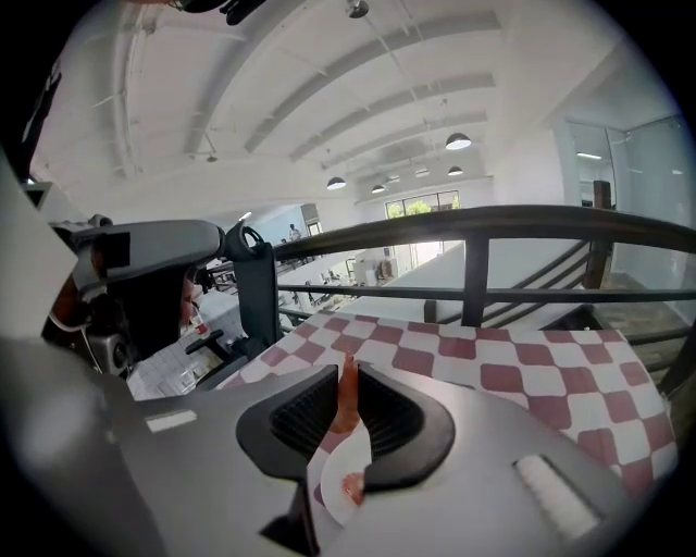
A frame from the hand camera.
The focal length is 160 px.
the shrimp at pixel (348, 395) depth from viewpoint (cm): 9.7
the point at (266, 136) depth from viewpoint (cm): 278.1
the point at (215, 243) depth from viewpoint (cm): 9.1
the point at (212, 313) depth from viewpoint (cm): 86.5
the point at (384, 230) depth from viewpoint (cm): 44.1
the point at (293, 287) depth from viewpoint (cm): 85.4
